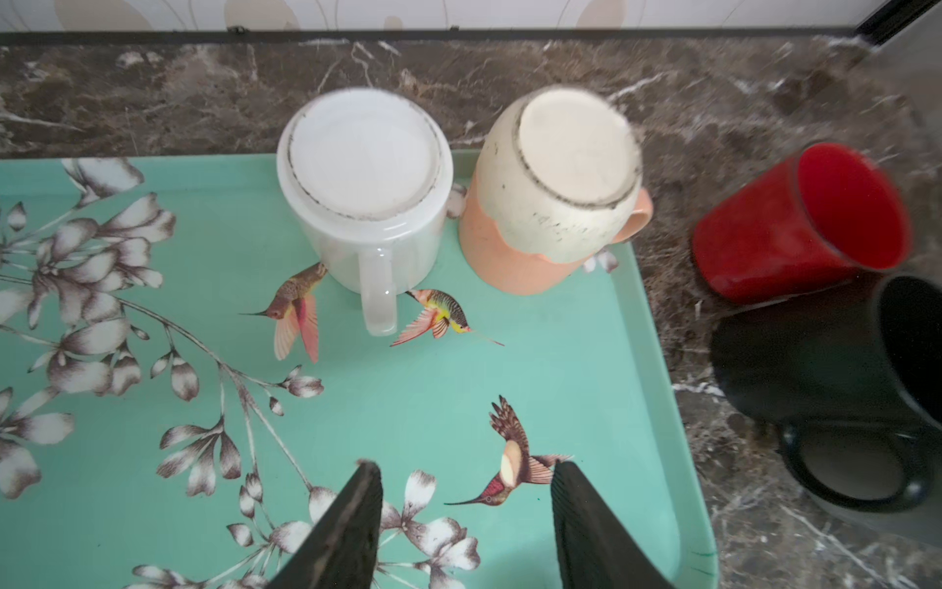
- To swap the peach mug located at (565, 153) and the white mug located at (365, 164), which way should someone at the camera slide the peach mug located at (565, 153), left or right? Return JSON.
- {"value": "left"}
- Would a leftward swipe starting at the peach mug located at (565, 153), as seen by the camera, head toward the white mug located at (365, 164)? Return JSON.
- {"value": "yes"}
